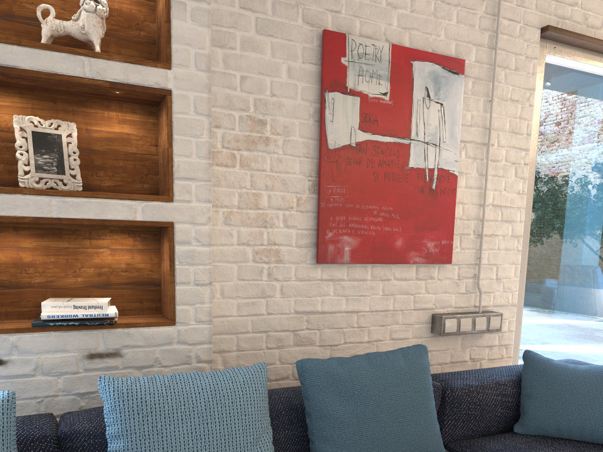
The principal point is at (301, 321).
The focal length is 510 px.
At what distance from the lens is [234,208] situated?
2.08 m

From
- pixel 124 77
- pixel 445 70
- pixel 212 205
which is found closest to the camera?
pixel 124 77

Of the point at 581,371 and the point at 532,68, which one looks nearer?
the point at 581,371

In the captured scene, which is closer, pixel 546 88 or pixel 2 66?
pixel 2 66

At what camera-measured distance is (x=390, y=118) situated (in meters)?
2.28

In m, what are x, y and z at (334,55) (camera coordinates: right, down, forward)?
(0.14, -1.10, 2.12)

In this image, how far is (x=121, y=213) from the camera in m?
1.74

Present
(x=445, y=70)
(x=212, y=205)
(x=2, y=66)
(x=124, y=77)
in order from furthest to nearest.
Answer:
1. (x=445, y=70)
2. (x=212, y=205)
3. (x=124, y=77)
4. (x=2, y=66)

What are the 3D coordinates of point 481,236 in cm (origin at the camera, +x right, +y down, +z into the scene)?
(92, -43, 262)

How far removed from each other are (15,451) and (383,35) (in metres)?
2.14

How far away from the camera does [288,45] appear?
2.07 metres

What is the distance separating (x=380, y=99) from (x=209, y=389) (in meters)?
1.50

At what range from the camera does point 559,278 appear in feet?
10.1

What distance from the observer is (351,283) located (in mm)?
2359

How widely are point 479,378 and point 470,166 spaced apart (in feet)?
3.48

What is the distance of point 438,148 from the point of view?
94.9 inches

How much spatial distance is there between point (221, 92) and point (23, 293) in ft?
3.44

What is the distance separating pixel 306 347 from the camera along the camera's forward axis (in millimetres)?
2309

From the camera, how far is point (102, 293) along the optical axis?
1911mm

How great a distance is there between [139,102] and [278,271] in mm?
829

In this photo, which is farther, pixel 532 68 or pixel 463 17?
pixel 532 68

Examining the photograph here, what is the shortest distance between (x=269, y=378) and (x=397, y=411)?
661mm

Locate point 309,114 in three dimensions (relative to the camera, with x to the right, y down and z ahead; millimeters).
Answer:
(33, -869, 2151)
